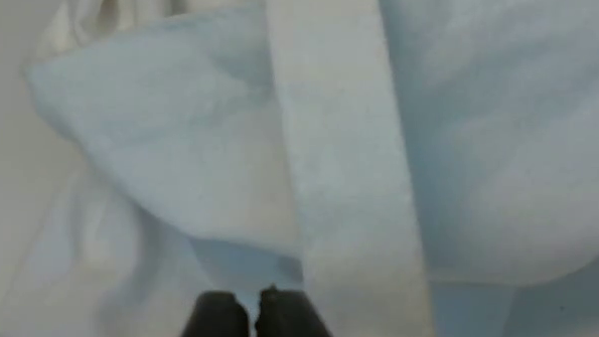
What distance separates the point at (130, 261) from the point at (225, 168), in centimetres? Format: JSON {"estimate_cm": 8.6}
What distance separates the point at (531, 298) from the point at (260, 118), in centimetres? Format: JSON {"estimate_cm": 11.2}
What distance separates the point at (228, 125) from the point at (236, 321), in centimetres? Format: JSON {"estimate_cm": 12.1}
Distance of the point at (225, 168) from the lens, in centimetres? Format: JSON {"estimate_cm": 22.2}
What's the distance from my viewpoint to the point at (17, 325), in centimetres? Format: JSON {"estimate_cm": 28.2}
